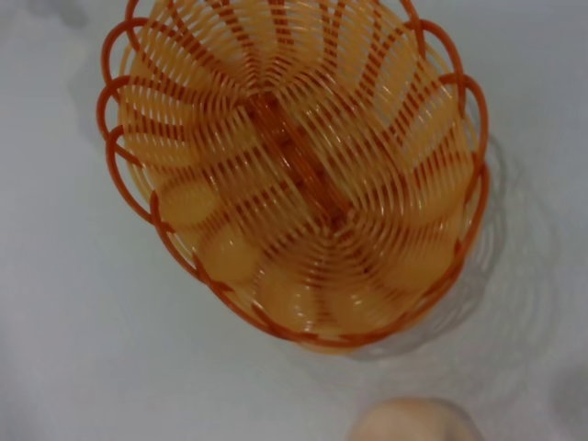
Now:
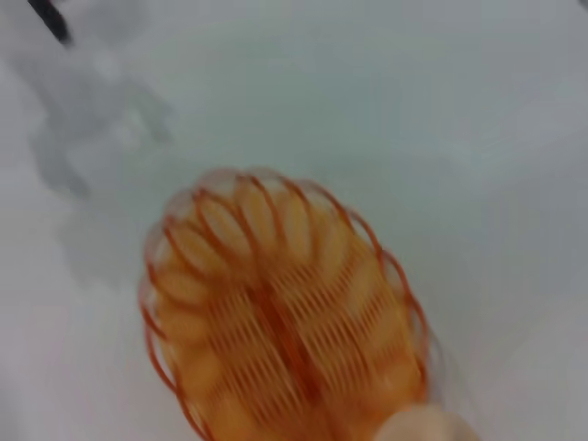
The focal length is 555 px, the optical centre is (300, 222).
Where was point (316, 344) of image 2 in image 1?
[337, 161]
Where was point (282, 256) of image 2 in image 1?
[287, 60]
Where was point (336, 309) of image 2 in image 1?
[361, 114]
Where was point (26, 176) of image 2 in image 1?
out of view
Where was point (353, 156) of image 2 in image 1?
out of view
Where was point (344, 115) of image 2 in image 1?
out of view
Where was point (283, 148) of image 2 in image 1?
out of view
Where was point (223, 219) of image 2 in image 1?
[206, 17]
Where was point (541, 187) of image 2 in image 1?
out of view
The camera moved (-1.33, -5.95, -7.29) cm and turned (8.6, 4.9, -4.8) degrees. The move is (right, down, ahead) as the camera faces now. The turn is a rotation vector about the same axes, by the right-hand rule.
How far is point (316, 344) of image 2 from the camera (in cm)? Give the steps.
Same point in image 1: (337, 161)
Lens distortion: small
Without the rotation = (337, 161) rotated by (-8.6, -4.9, 4.8) degrees = (291, 246)
Disparity in y = 246 − 344 = -98 px
Pixels from centre = 246 − 222 = 24 px
Depth = (focal length × move down − pixels from centre × move ahead) ÷ disparity = (555 × (-5.95) − 24 × (-7.29)) ÷ (-98) = (-3302.25 − (-174.96)) ÷ (-98) = -3127.29 ÷ (-98) = 31.9 cm
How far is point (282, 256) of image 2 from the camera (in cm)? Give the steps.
Same point in image 1: (287, 60)
Lens distortion: small
Without the rotation = (287, 60) rotated by (-8.6, -4.9, 4.8) degrees = (250, 144)
Disparity in y = 144 − 256 = -112 px
Pixels from centre = 144 − 222 = -78 px
Depth = (focal length × move down − pixels from centre × move ahead) ÷ disparity = (555 × (-5.95) − (-78) × (-7.29)) ÷ (-112) = (-3302.25 − 568.62) ÷ (-112) = -3870.87 ÷ (-112) = 34.6 cm
